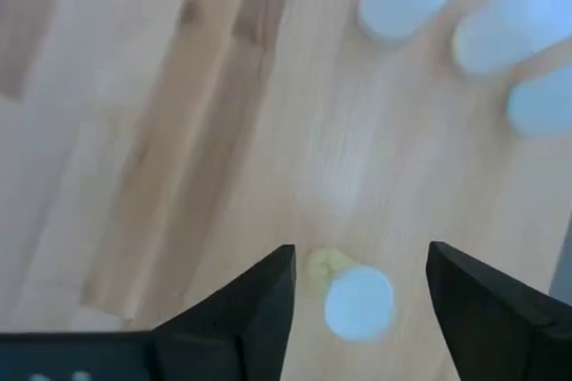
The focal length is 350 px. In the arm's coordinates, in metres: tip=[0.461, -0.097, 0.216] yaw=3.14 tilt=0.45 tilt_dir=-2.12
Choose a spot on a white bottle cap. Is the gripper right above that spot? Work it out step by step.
White bottle cap: pixel (359, 304)
Going straight down, the gripper lands at: (313, 239)
Offset right in the image ≈ 0.004 m
Offset up in the image ≈ -0.018 m
Image right, in the arm's axes = (cos(yaw), sin(yaw)) = (cos(3.14), sin(3.14)) = (-1.000, 0.002)
Image up, in the arm's axes = (-sin(yaw), cos(yaw)) = (-0.002, -1.000)
Move = offset right · image right + offset up · image up = 0.004 · (-1.000, 0.002) + (-0.018) · (-0.002, -1.000) = (-0.004, 0.018) m
New position = tip + move = (0.461, -0.097) + (-0.004, 0.018) = (0.457, -0.079) m
Length of the move = √((-0.004)² + 0.018²) = 0.018 m
Lined up (within 0.02 m)? 0.018 < 0.02, so yes
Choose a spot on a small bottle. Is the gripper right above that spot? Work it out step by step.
Small bottle: pixel (514, 27)
Going straight down, the gripper lands at: (313, 239)
Offset right in the image ≈ 0.079 m
Offset up in the image ≈ 0.094 m
Image right, in the arm's axes = (cos(yaw), sin(yaw)) = (cos(3.14), sin(3.14)) = (-1.000, 0.002)
Image up, in the arm's axes = (-sin(yaw), cos(yaw)) = (-0.002, -1.000)
Move = offset right · image right + offset up · image up = 0.079 · (-1.000, 0.002) + 0.094 · (-0.002, -1.000) = (-0.079, -0.094) m
New position = tip + move = (0.461, -0.097) + (-0.079, -0.094) = (0.382, -0.191) m
Length of the move = √((-0.079)² + (-0.094)²) = 0.123 m
Lined up (within 0.02 m)? 0.123 ≥ 0.02, so no
